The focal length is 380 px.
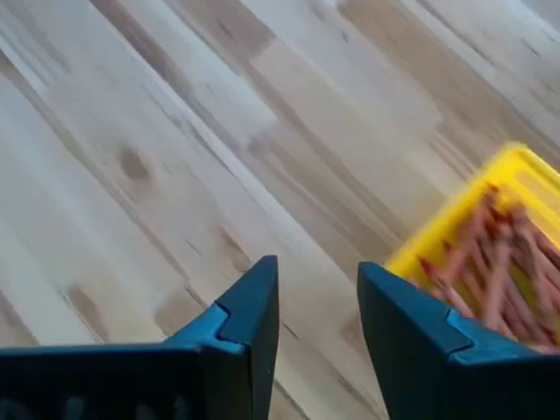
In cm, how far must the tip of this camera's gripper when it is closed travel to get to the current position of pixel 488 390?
6.2

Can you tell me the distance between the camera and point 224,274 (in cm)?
28.5

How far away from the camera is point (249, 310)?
0.239ft

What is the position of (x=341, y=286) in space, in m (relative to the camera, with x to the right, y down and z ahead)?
(0.044, 0.054, 0.267)

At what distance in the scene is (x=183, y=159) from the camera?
29.9 cm

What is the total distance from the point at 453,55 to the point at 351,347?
21.9 centimetres

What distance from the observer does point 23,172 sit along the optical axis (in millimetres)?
328

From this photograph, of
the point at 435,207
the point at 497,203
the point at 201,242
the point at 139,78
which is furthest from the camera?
the point at 139,78

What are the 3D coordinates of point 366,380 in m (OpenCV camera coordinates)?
(0.060, 0.118, 0.258)

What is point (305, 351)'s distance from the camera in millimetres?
268

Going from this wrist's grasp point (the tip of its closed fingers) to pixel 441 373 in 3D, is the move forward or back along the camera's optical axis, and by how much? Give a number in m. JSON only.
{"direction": "back", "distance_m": 0.049}

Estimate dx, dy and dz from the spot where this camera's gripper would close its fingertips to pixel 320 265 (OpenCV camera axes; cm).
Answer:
(1.5, 2.1, 16.3)

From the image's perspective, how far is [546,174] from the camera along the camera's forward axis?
0.195 meters

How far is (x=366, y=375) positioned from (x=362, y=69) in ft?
0.717

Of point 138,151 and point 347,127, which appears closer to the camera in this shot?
point 347,127

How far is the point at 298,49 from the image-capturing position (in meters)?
0.289

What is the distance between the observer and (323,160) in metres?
0.277

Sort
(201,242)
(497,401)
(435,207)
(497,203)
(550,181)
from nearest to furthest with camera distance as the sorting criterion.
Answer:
(497,401)
(550,181)
(497,203)
(435,207)
(201,242)

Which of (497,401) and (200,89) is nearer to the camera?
(497,401)

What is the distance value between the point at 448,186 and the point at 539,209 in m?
0.058

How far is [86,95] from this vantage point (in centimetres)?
32.2

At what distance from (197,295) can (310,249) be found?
0.093 metres

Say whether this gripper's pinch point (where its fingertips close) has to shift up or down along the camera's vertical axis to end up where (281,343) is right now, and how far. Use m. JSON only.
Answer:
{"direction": "down", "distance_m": 0.077}

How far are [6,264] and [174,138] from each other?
0.590 ft

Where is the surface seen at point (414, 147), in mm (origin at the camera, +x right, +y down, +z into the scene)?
(96, -44, 265)

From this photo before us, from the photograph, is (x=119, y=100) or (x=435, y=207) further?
(x=119, y=100)

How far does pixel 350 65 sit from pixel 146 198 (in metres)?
0.188
